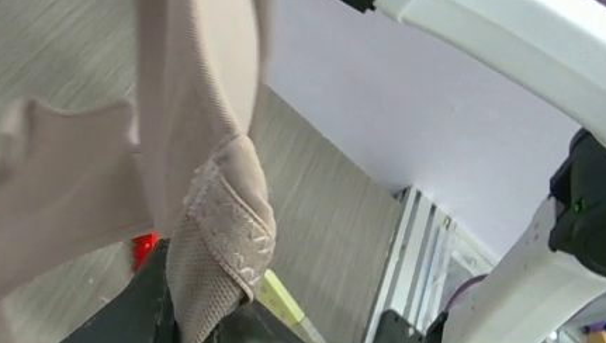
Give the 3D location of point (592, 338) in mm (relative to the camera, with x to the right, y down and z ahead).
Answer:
(433, 254, 1007)

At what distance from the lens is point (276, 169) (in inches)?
29.45

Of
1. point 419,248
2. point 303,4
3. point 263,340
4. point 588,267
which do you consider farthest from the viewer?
point 419,248

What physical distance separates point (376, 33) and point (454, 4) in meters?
0.43

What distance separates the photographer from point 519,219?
89.2cm

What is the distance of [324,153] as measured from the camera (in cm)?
81.8

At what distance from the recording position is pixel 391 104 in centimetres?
81.5

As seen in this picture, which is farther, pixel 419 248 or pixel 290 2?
pixel 419 248

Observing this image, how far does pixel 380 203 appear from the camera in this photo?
84.5 cm

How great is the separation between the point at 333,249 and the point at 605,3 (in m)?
0.45

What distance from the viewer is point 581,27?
13.11 inches

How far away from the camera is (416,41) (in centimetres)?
74.8

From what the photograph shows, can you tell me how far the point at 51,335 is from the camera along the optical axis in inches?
18.98

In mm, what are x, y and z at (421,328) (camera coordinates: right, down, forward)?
(141, 193, 781)

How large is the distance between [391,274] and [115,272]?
37.5 cm

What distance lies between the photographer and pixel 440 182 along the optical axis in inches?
34.86

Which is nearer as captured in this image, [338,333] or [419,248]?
[338,333]

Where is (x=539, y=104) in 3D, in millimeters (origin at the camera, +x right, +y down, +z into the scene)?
(270, -78, 764)

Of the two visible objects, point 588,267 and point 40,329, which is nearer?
point 588,267

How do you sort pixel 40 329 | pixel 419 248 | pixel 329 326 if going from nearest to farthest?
pixel 40 329 → pixel 329 326 → pixel 419 248

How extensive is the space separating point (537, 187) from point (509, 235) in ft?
0.32

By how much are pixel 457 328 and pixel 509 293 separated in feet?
0.31

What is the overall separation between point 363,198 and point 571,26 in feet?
1.67
